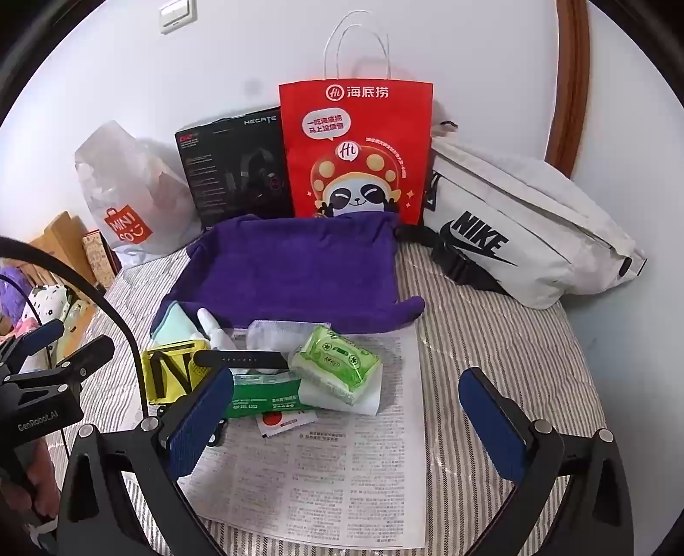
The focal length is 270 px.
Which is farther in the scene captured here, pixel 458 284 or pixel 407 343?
pixel 458 284

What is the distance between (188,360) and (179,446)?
25.6cm

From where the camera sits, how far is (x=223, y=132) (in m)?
0.368

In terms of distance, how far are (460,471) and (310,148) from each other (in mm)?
474

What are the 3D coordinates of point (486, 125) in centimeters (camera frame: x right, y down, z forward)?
(28.8, -31.3, 41.3)

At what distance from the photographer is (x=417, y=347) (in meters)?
0.305

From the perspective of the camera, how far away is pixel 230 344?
0.980 feet

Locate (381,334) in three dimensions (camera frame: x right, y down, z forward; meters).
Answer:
(0.050, 0.070, 0.323)

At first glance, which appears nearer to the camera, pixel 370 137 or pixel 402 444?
pixel 402 444

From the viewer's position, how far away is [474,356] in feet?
0.952

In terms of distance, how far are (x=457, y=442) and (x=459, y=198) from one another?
33.4 centimetres

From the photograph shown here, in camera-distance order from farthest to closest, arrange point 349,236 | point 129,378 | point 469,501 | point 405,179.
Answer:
point 349,236, point 405,179, point 129,378, point 469,501

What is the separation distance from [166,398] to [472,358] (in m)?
0.382

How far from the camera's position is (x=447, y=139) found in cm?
34.3

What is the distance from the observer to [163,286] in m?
0.413

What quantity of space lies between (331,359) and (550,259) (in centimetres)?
30.3

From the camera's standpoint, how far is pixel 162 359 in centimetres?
26.5

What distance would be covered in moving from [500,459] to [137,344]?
466 mm

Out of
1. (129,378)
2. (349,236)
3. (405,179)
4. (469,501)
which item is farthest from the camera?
(349,236)

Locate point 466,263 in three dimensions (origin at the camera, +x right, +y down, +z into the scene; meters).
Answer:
(0.183, -0.023, 0.361)

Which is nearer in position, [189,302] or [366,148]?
[189,302]

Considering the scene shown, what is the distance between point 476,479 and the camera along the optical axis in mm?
180

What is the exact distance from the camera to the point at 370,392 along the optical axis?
23.9 cm
